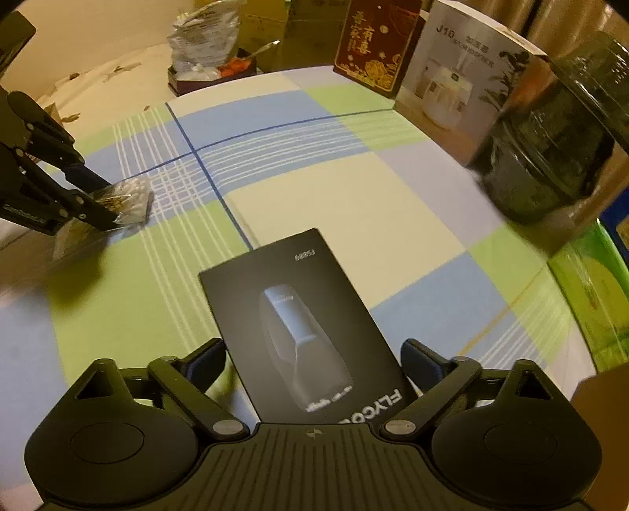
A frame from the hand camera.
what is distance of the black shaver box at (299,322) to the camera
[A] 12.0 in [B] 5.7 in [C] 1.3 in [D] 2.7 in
B
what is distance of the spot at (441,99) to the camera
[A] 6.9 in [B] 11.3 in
B
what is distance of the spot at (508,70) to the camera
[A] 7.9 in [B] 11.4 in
A
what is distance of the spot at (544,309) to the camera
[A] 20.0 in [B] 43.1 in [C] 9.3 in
C
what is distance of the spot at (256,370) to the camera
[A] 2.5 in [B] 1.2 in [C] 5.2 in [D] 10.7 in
C
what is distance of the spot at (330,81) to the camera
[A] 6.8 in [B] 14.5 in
B
